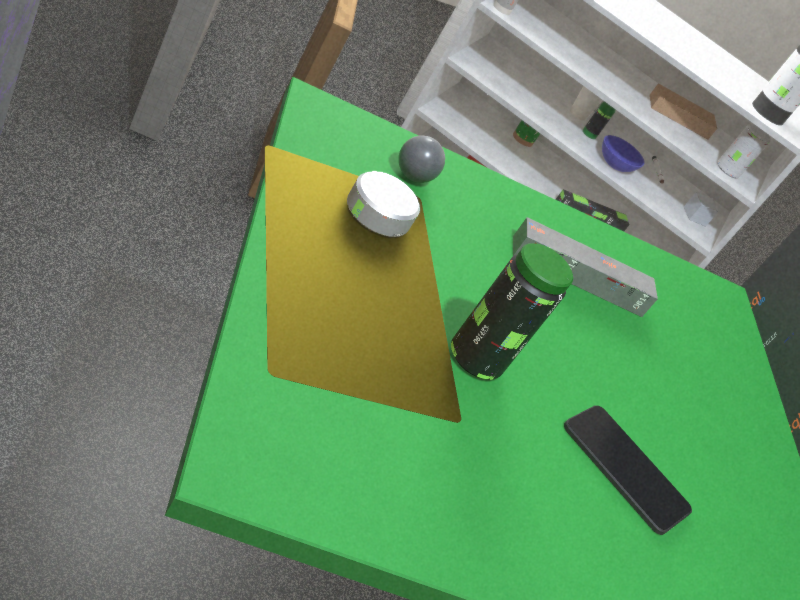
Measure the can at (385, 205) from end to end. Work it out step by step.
True size ~ 8.1 cm
Opposite edges: (353, 187), (413, 221)
Size in pixels = sqrt((413 - 353)**2 + (221 - 187)**2) = 69 px
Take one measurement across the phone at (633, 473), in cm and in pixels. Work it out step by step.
True size ~ 15.5 cm
Opposite edges: (579, 413), (677, 523)
Size in pixels = sqrt((677 - 579)**2 + (523 - 413)**2) = 147 px
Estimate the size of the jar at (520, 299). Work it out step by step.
True size ~ 16.1 cm
Opposite edges: (467, 371), (556, 252)
Size in pixels = sqrt((556 - 467)**2 + (371 - 252)**2) = 149 px
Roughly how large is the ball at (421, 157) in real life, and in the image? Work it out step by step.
True size ~ 6.0 cm
Opposite edges: (421, 135), (421, 182)
Size in pixels = 182 - 135 = 47 px
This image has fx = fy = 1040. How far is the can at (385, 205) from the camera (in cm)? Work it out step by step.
Depth = focal length * true size / size in pixels = 1040 * 8.1 / 69 = 122.1 cm
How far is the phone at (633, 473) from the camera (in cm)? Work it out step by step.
Depth = focal length * true size / size in pixels = 1040 * 15.5 / 147 = 109.7 cm
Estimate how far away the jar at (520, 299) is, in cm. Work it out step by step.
Depth = focal length * true size / size in pixels = 1040 * 16.1 / 149 = 112.4 cm
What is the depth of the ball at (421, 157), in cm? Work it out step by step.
Depth = focal length * true size / size in pixels = 1040 * 6.0 / 47 = 132.8 cm
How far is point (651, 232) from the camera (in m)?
2.884
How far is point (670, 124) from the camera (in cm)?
258.0
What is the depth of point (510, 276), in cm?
106.4
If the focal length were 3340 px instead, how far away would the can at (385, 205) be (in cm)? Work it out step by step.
Depth = focal length * true size / size in pixels = 3340 * 8.1 / 69 = 392.1 cm
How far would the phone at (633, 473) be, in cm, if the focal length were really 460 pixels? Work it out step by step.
Depth = focal length * true size / size in pixels = 460 * 15.5 / 147 = 48.5 cm
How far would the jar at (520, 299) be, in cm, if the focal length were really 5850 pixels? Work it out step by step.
Depth = focal length * true size / size in pixels = 5850 * 16.1 / 149 = 632.1 cm
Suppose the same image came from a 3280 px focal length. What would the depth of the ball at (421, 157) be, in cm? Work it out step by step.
Depth = focal length * true size / size in pixels = 3280 * 6.0 / 47 = 418.7 cm
